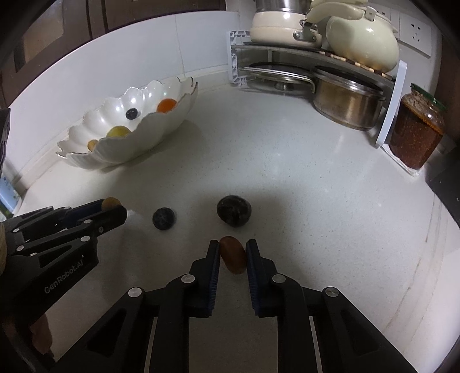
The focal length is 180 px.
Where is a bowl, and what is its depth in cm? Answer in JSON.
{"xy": [149, 126], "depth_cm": 18.5}
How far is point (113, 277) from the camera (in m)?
0.13
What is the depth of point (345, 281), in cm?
11.6
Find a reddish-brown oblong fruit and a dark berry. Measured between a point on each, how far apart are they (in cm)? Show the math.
Reddish-brown oblong fruit: pixel (232, 251), depth: about 11.9 cm
Dark berry: pixel (163, 219), depth: about 15.4 cm
Difference in the image plane: about 6.6 cm
Depth difference = 15.4 - 11.9 = 3.5 cm
Straight-line distance = sqrt(difference in the image plane^2 + depth difference^2) = sqrt(6.6^2 + 3.5^2) = 7.5 cm
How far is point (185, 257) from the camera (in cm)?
14.2
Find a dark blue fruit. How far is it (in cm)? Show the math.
Location: (233, 209)
Opposite edges: (219, 200), (248, 219)
Size in pixels = sqrt((248 - 219)^2 + (219 - 200)^2) = 35 px
Real size: about 3.0 cm
Depth = focal length * real size / size in pixels = 180 * 3.0 / 35 = 15.4 cm
